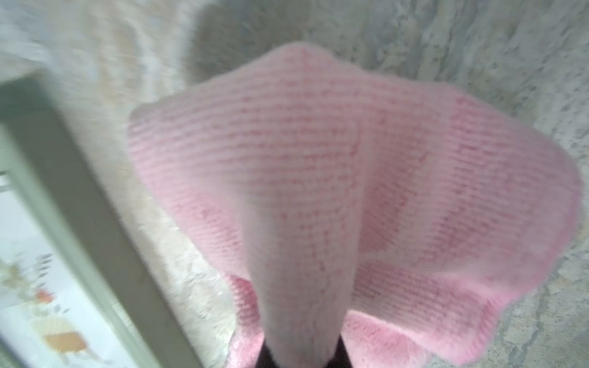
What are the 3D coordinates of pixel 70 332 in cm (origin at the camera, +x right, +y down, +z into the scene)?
(-13.1, 8.1, 14.8)

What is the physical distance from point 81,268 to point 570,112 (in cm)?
20.8

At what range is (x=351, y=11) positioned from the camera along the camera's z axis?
0.08 m

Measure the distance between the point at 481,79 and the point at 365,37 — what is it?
0.146 feet

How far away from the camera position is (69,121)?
100 millimetres

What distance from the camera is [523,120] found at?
9.2 cm

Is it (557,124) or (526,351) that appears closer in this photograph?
(557,124)

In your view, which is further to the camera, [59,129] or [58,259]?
[58,259]

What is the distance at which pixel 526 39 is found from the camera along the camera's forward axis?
0.264ft

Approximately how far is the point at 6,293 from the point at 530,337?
292 millimetres

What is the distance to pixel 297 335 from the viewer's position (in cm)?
7.0

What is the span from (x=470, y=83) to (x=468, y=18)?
2.0 cm

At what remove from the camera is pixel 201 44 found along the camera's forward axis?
8.6 centimetres

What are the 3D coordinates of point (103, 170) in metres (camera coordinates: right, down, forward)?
(-0.085, -0.006, 0.109)

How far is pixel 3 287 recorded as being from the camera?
0.448ft

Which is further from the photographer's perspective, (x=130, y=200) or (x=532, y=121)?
(x=130, y=200)

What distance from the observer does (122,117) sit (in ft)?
0.32

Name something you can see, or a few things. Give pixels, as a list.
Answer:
- cloth [320, 186]
